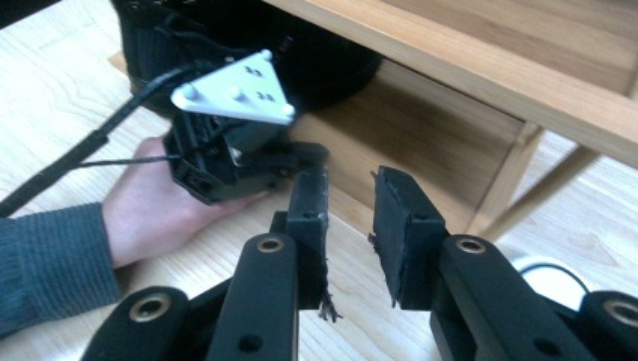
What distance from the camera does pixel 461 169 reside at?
1.047ft

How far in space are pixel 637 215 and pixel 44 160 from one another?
57.5 cm

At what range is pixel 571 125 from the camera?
110 millimetres

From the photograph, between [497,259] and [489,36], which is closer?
[497,259]

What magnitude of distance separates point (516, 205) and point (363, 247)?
12.3 centimetres

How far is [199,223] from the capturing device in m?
0.243

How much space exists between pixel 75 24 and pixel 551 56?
55.7cm

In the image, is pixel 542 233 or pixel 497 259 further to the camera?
pixel 542 233

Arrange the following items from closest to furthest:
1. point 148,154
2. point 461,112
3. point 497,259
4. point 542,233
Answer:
point 497,259 → point 148,154 → point 542,233 → point 461,112

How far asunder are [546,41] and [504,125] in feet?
0.774

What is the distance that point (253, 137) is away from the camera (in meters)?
0.209

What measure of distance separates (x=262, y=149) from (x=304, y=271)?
17.7cm

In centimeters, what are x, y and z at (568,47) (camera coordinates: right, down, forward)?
(10.2, -5.4, 13.2)

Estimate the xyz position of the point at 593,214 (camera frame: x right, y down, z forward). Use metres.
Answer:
(0.253, 0.032, 0.299)

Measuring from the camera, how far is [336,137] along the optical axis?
1.127 ft

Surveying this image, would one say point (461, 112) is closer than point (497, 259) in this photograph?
No

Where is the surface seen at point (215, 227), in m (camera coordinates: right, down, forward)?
(-0.092, 0.043, 0.292)

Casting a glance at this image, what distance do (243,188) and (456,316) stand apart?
0.604 ft

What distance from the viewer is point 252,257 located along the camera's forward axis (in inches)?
2.66

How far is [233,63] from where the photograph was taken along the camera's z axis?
19.0 cm

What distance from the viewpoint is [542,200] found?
0.189 meters

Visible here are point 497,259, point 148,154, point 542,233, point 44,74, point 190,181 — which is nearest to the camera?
point 497,259

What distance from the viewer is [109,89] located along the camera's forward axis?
383 mm
